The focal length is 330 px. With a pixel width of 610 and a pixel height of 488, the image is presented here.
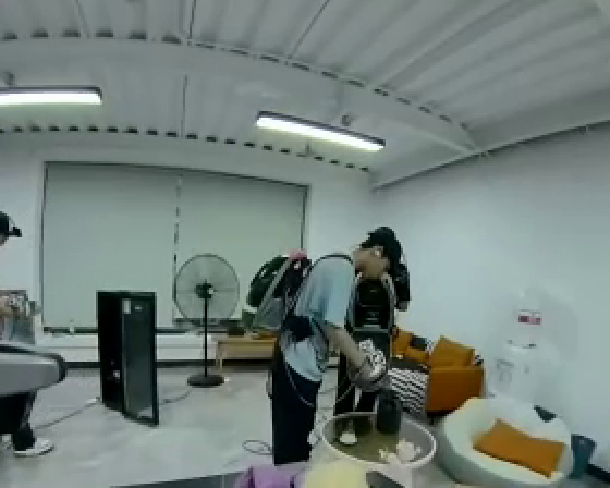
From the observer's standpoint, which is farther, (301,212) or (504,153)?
(301,212)

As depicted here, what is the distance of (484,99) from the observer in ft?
8.738

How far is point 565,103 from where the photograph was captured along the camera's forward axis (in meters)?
2.310

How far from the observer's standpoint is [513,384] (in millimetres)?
2131

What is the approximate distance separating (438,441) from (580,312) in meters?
1.535

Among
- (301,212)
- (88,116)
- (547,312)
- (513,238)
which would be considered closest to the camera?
(547,312)

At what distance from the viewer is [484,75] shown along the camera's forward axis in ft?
7.719

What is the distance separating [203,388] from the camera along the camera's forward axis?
3.246 metres

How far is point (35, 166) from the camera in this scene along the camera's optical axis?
369.2 centimetres

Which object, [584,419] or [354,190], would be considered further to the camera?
[354,190]

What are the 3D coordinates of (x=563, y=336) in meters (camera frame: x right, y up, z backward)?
(2.097, -0.620, -2.167)

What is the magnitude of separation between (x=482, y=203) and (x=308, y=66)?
2.102 metres

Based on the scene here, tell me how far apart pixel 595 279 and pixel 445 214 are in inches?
73.73

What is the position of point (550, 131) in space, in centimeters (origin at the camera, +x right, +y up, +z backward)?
(198.1, 105.9, -243.7)

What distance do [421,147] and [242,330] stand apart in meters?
3.230

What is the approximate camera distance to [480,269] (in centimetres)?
311.9

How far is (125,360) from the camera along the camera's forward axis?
7.835ft

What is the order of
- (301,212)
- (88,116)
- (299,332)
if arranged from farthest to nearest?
1. (301,212)
2. (88,116)
3. (299,332)

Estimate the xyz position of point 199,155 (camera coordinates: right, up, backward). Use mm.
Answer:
(-1350, 1175, -4351)

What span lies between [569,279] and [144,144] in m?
4.774

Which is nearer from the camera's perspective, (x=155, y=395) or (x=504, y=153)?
(x=155, y=395)

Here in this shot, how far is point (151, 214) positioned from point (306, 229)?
2089 millimetres

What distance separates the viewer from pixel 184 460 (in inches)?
71.55
